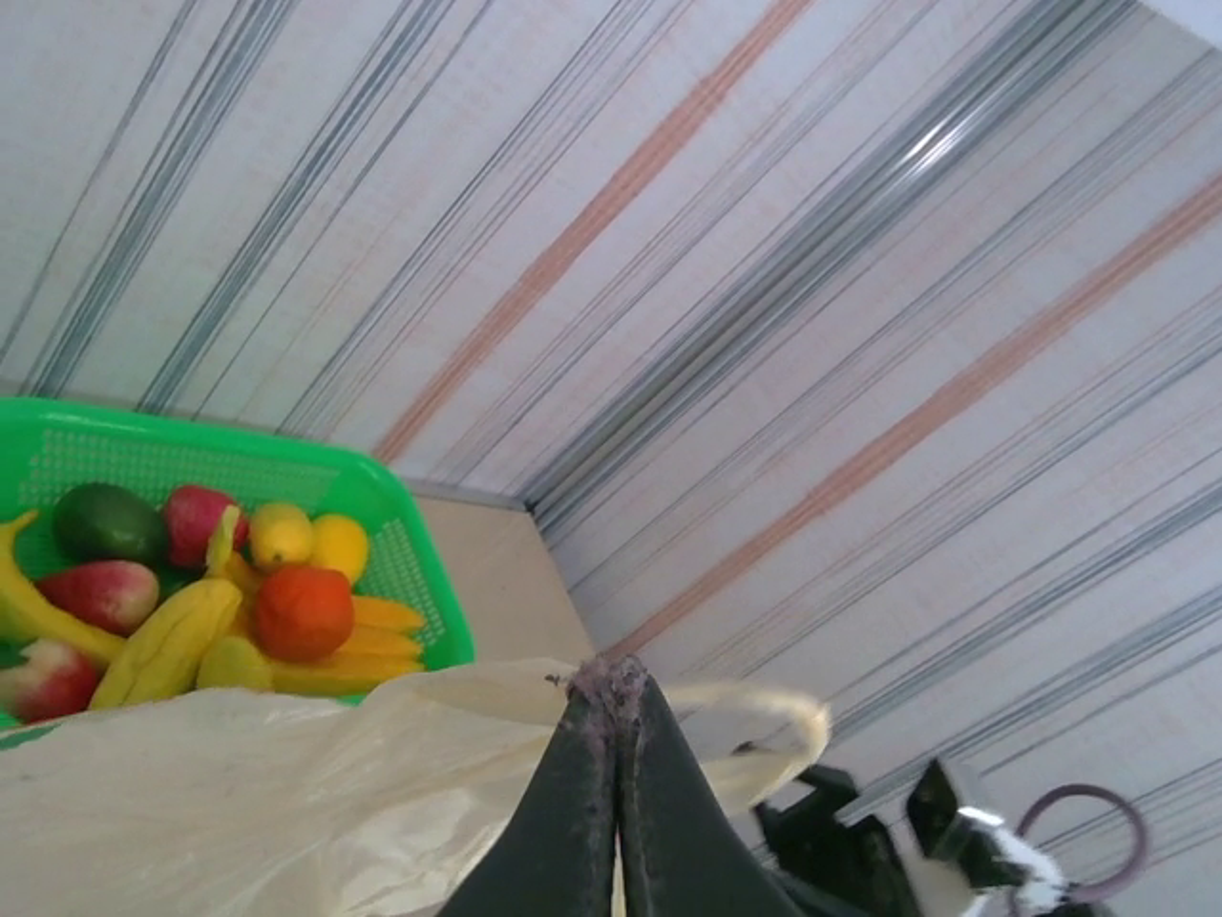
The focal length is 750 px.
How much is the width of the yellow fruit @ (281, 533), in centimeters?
4.9 cm
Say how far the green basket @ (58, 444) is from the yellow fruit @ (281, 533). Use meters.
0.167 m
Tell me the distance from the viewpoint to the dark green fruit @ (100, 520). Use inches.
21.1 in
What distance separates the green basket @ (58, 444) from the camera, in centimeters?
53.1 cm
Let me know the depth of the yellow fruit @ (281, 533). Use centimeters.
60.4 cm
